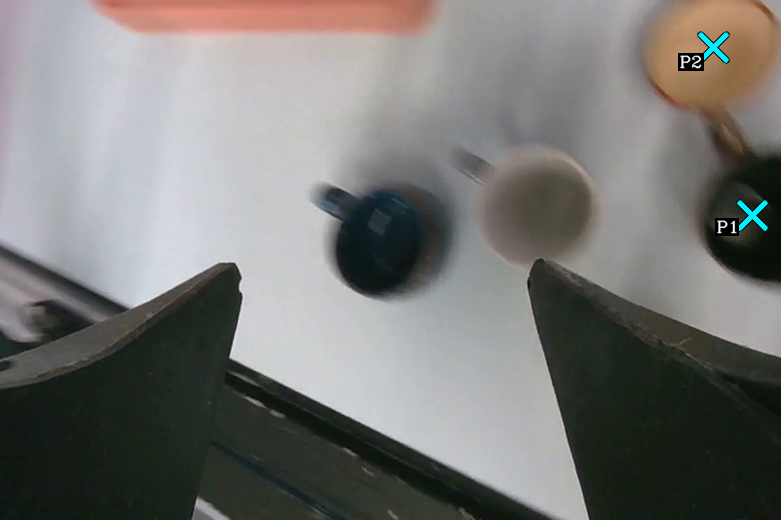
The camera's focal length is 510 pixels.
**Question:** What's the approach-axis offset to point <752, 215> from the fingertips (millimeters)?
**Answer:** ~88 millimetres

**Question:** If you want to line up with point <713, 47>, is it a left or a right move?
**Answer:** right

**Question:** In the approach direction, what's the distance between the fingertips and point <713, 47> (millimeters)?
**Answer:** ~162 millimetres

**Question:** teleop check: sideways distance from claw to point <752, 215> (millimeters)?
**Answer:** 206 millimetres right

